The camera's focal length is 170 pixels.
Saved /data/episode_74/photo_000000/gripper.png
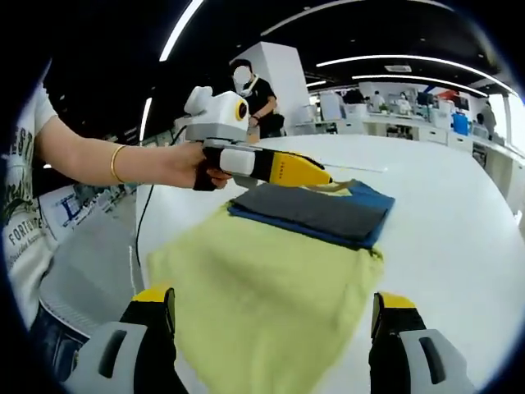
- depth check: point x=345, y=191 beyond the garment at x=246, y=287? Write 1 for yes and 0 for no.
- 1
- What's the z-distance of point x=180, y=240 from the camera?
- 330 mm.
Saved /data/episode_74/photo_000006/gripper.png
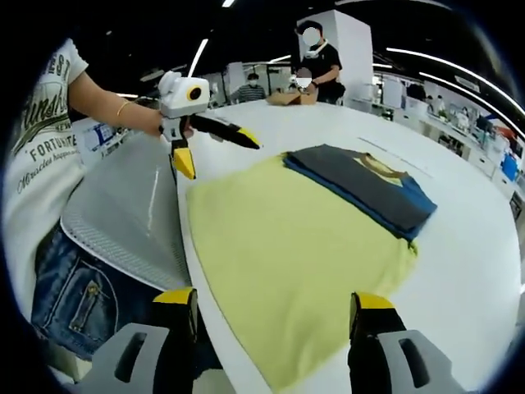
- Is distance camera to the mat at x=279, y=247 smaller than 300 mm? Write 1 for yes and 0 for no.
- 1
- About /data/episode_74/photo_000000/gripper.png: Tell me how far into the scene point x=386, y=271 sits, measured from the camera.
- 167 mm.
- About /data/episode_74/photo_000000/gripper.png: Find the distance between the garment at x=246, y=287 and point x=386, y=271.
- 175 mm.
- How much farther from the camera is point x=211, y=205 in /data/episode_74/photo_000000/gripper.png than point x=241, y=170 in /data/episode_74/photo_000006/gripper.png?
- 64 mm.
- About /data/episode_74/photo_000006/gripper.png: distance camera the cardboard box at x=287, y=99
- 1105 mm.
